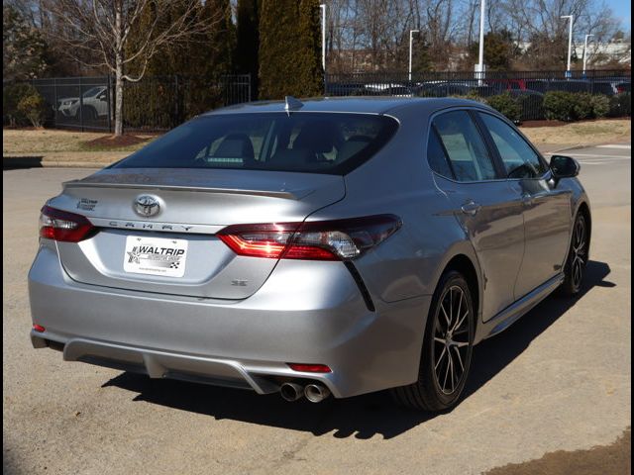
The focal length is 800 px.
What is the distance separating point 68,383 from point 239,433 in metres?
1.27

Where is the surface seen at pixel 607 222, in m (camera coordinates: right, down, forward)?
(3.85, -0.20, 10.60)

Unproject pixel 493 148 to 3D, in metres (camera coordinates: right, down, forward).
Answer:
(1.13, -0.56, 5.09)

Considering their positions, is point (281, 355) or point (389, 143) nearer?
point (281, 355)

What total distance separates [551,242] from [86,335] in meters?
3.35

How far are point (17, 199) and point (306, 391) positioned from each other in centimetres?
1078

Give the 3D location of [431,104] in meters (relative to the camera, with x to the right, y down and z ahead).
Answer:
(0.66, -0.77, 4.62)

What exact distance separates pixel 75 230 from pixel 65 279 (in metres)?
0.24

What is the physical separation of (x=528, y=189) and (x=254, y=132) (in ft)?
6.22

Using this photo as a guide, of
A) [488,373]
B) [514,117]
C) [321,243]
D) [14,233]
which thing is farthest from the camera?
[514,117]

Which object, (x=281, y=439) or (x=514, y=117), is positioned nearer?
(x=281, y=439)

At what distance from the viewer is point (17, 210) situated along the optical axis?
11672 millimetres

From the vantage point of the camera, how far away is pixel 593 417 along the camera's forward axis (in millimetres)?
4168

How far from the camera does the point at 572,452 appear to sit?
12.3 feet

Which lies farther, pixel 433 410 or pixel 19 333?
pixel 19 333

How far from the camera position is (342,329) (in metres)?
3.35

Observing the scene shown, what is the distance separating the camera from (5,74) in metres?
33.1

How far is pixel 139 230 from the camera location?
11.8 ft

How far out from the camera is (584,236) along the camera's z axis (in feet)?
22.3

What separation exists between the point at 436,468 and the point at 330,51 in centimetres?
5896

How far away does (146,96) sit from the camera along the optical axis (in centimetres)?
2780

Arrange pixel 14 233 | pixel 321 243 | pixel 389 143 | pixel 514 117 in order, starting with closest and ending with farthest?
1. pixel 321 243
2. pixel 389 143
3. pixel 14 233
4. pixel 514 117

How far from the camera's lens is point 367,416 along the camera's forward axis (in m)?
4.15
